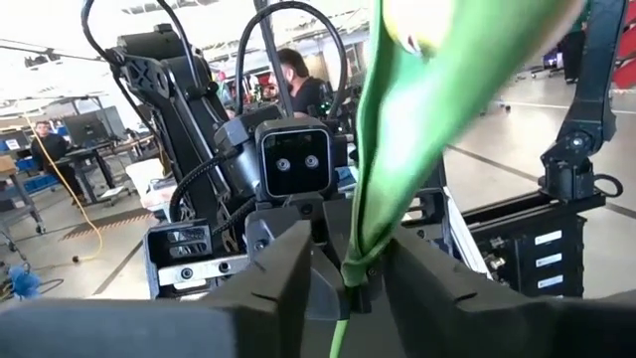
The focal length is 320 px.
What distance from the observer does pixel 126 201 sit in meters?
4.859

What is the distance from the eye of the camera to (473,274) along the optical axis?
2.73 inches

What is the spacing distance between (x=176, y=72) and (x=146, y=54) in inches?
1.80

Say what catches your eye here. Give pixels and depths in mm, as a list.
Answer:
- tulip stem [397, 149]: 68 mm

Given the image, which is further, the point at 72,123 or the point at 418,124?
the point at 72,123

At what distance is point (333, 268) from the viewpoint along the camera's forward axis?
0.398 ft

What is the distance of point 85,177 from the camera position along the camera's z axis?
4683mm

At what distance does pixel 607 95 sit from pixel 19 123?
19.135 ft

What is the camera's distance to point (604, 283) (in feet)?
4.610

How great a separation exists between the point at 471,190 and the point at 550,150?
2.504 meters

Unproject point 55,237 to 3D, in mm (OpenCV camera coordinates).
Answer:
(-3380, 701, 4059)

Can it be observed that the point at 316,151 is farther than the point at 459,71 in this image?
Yes

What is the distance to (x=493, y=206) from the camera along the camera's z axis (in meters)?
0.575

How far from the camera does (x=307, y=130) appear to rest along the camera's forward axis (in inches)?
7.80

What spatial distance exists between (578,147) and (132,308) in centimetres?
62.6

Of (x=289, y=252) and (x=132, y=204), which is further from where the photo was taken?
(x=132, y=204)

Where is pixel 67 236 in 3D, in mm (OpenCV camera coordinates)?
(-3177, 677, 3996)

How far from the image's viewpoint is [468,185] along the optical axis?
9.687 ft
